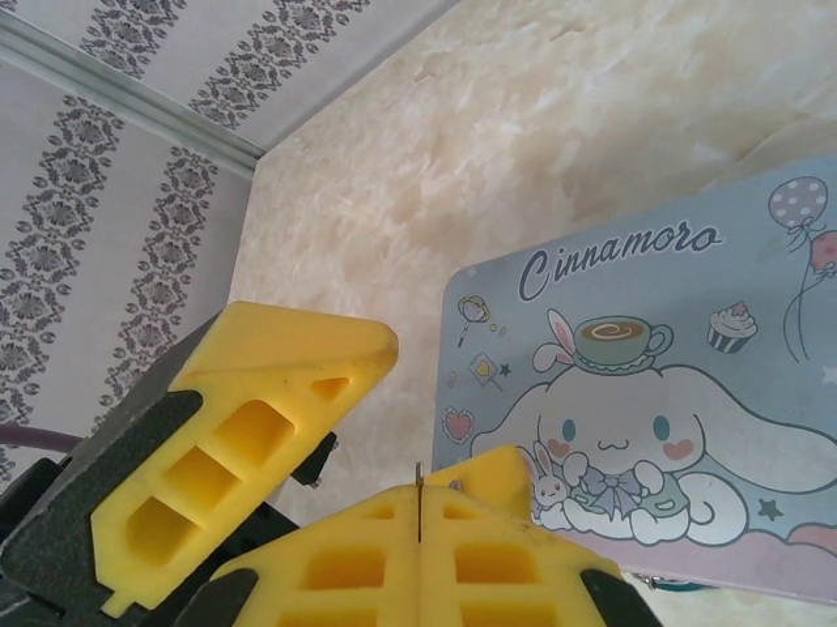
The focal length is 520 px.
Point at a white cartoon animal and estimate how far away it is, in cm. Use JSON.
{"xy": [620, 434], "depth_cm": 18.0}
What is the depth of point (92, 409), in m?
0.612
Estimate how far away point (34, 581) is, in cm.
8.1
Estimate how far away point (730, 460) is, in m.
0.154
